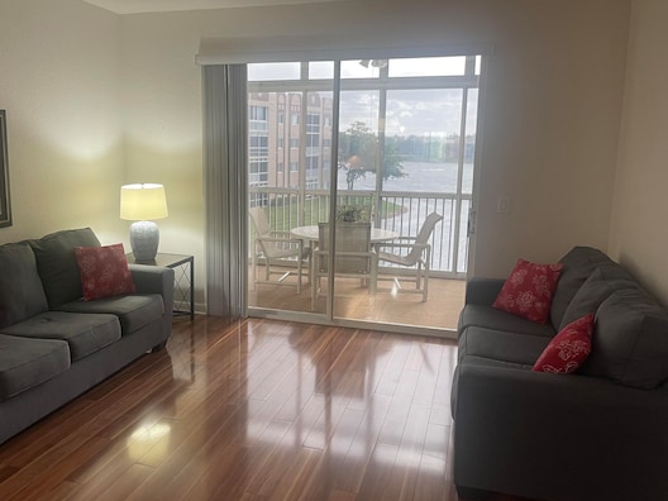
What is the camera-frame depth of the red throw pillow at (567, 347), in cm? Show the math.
Opposite edges: (594, 313), (546, 373)
Real size across the view ≈ 33.4 cm
Size in the image = √((594 − 546)² + (373 − 313)²) = 77 px
Focal length ≈ 600 px
Depth = focal length × real size ÷ size in the image = 600 × 33.4 ÷ 77 = 260.3 cm
